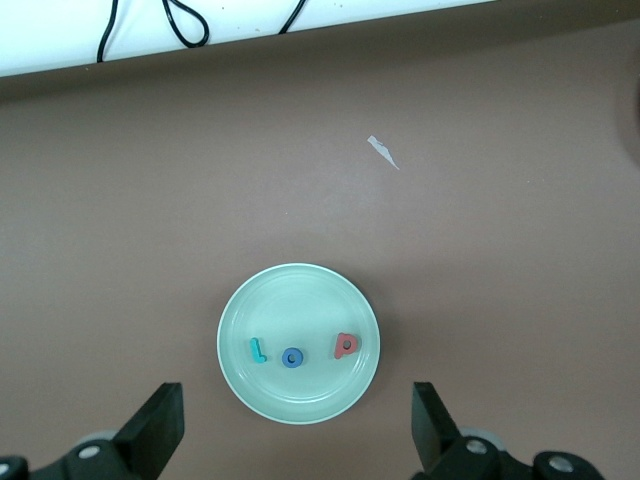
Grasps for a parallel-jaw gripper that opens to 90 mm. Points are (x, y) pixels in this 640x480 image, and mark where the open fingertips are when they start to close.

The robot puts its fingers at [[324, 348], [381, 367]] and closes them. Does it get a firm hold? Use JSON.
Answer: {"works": true}

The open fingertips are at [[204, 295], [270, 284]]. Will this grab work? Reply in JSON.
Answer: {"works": false, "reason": "slips"}

